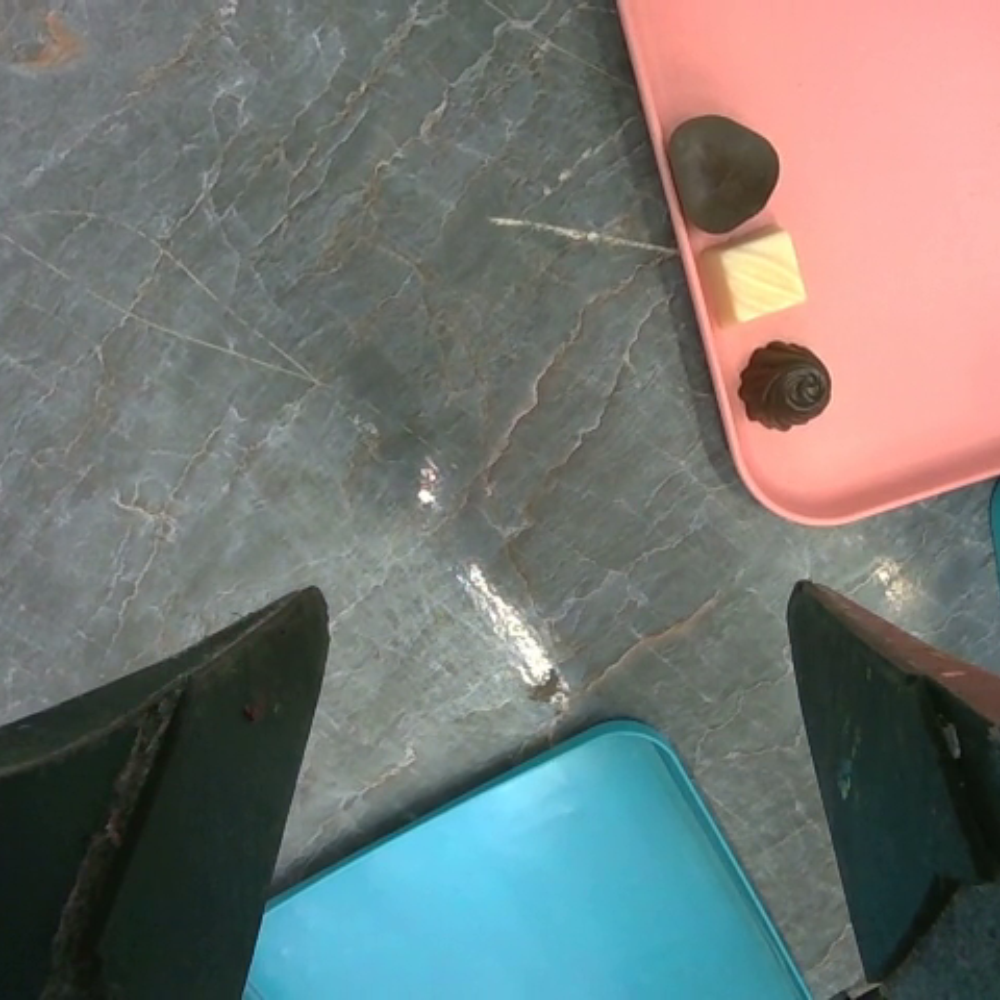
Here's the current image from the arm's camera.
How deep is the dark ridged swirl at column 784, row 384 relative to the fingertips, in the gripper's pointing direction? Use centimeters.
About 11.2 cm.
How far are the gripper fingertips from the cream cube at column 751, row 276? Use centimeters.
About 14.6 cm from the cream cube at column 751, row 276.
fingers to the smooth pink tray at column 996, row 196 how far
Use centimeters.
22.2 cm away.
Tell me which way, left or right, the TCP should go for the dark ridged swirl at column 784, row 384.
Right, as far as I can tell.
